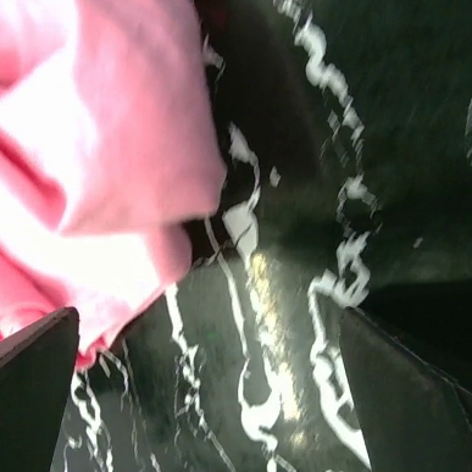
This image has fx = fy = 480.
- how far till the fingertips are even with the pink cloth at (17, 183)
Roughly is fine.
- 42 mm
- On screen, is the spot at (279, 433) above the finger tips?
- no
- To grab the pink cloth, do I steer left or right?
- left
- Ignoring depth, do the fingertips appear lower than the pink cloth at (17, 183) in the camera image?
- yes
